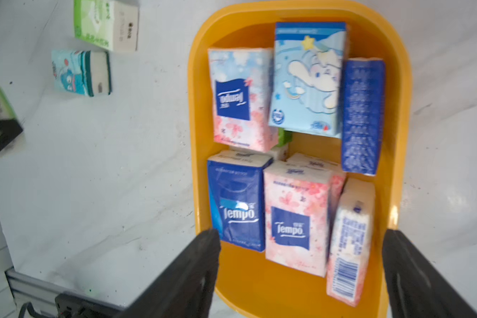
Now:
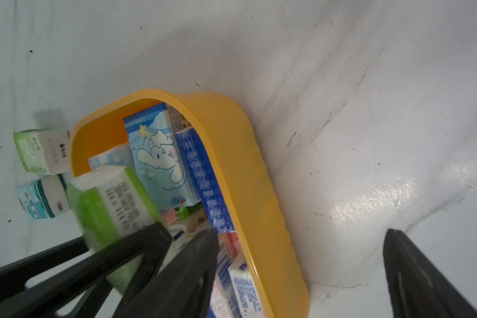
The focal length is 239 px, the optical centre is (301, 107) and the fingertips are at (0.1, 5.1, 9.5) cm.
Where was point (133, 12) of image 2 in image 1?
out of view
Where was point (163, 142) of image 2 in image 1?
[331, 62]
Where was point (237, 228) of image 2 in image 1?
[379, 173]
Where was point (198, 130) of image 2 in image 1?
[399, 66]
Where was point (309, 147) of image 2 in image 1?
[438, 123]
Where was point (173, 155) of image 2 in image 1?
[336, 80]
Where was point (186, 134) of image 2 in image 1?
[365, 64]
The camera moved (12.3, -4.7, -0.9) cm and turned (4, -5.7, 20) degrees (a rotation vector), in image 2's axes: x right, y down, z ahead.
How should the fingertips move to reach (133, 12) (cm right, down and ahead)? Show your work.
In image 1: out of view, so can't triangulate
Estimated depth ≈ 23.0 cm
Right of the camera ≈ -16.2 cm
Down from the camera ≈ -8.5 cm
Offset = (right, down, depth) − fingertips = (-16.2, -8.5, 23.0) − (0.1, 5.1, 9.5) = (-16.3, -13.6, 13.5) cm
Between the fingers? no
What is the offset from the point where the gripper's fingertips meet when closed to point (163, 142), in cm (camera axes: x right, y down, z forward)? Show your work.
In image 1: (331, 62)
Lens distortion: small
Without the rotation = (331, 62) rotated by (-4, 5.7, -20) degrees = (340, 67)
Shift in x = 340 − 163 = 177 px
Pixels from centre = 340 − 301 = 39 px
Depth = (focal length × move right − pixels from centre × move ahead) ÷ shift = (239 × 12.3 − 39 × (-0.9)) ÷ 177 = (2939.7 − (-35.1)) ÷ 177 = 2974.8 ÷ 177 = 16.8 cm
Right of the camera ≈ -9.7 cm
Down from the camera ≈ 2.3 cm
Offset = (right, down, depth) − fingertips = (-9.7, 2.3, 16.8) − (0.1, 5.1, 9.5) = (-9.8, -2.8, 7.3) cm
Between the fingers? no
